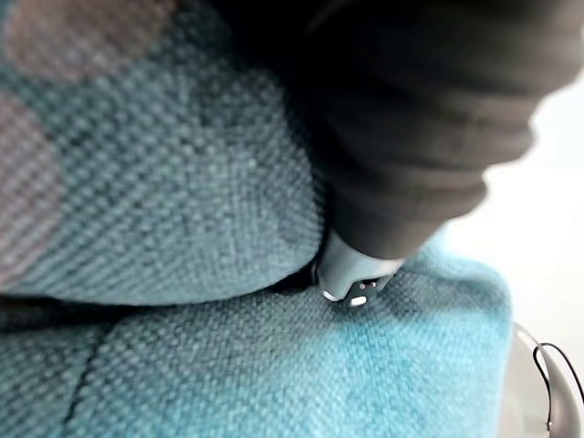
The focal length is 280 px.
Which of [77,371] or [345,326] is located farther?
[345,326]

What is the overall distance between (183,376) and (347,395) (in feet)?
0.157

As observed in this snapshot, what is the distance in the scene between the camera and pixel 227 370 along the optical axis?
7.4 centimetres

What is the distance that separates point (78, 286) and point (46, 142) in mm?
30

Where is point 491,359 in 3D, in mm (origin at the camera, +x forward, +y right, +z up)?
(108, 74, -51)

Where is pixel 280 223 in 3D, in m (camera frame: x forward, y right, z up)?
(0.072, -0.005, 0.001)

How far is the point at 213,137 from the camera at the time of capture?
0.057 metres

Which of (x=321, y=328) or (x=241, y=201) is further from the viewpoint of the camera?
(x=321, y=328)

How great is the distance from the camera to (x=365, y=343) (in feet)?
0.305

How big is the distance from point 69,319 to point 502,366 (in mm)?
151

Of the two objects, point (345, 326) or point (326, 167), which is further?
point (345, 326)

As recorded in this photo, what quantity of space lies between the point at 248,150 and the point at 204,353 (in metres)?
0.054

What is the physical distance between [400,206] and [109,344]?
77 millimetres

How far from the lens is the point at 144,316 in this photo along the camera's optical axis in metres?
0.075

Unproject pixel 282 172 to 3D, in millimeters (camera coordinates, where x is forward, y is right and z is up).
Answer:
(66, -4, 13)

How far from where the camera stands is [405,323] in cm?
10.0

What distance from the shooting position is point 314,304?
0.092 metres

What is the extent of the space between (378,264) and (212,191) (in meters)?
0.049

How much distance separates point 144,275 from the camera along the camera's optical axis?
0.205ft

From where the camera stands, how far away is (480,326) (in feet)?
0.358

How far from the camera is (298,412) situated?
7.6 centimetres
